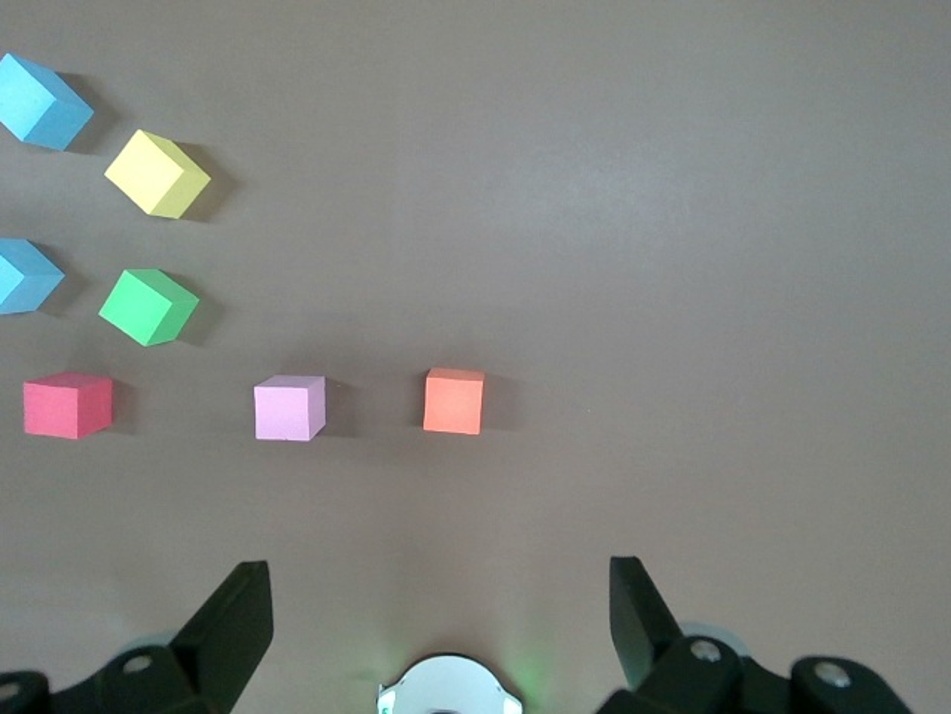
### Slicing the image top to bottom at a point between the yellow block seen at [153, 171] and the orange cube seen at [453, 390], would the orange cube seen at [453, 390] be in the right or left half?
Right.

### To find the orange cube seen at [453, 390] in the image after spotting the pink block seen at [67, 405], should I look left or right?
Right.

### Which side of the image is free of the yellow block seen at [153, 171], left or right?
Right.

